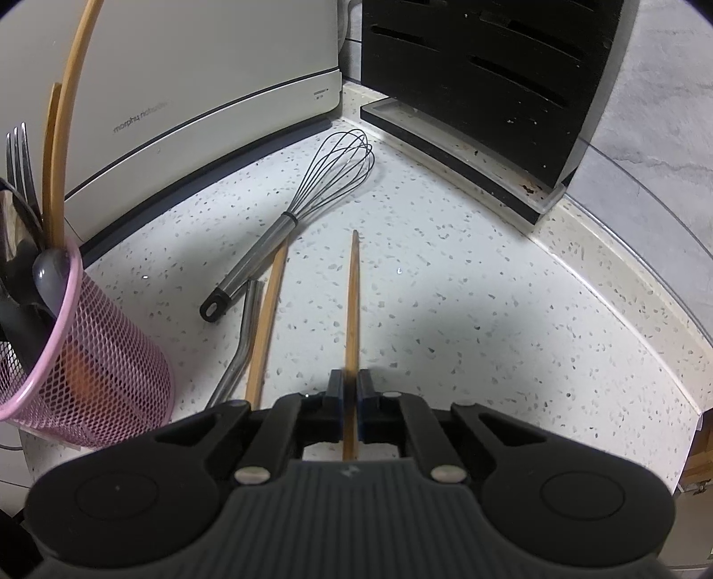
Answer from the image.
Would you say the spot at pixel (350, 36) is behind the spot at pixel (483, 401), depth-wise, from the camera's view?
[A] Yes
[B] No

A

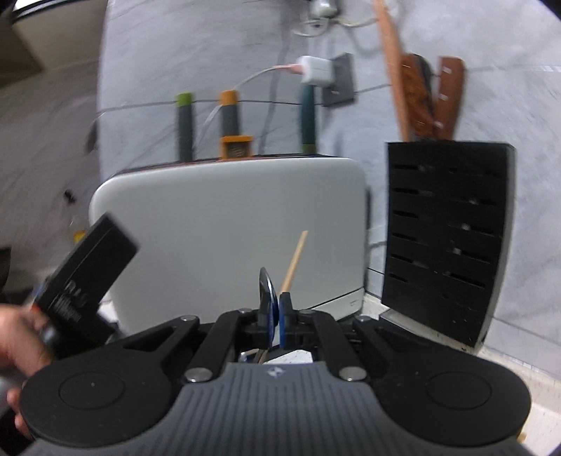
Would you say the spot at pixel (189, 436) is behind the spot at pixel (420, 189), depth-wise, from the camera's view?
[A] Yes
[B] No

B

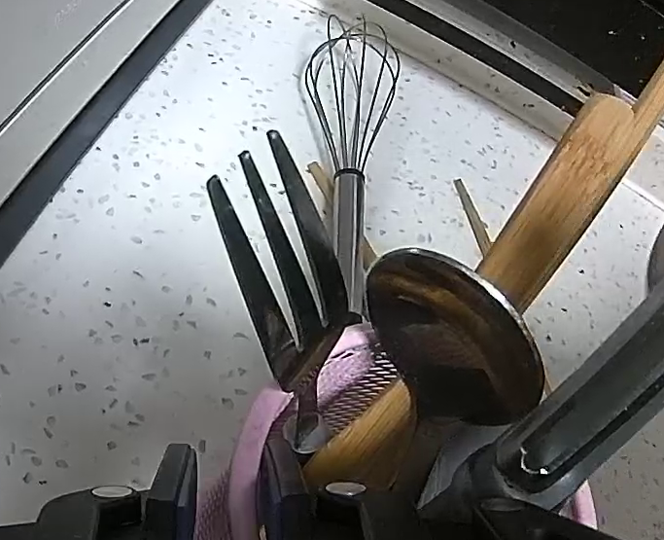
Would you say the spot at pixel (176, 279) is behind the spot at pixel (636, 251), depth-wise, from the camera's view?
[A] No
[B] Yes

A

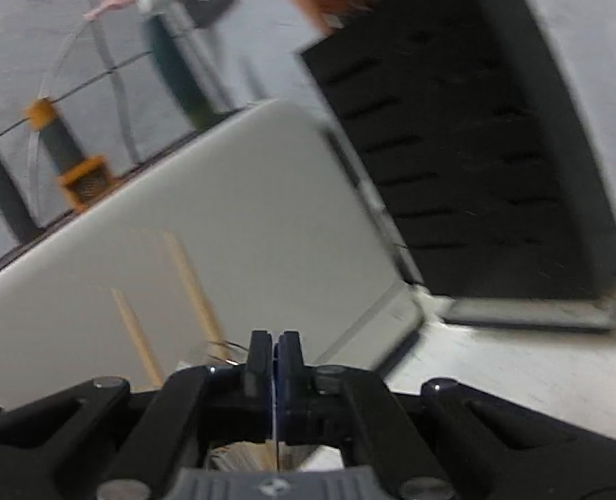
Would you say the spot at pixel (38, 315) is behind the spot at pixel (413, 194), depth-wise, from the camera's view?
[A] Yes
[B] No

B

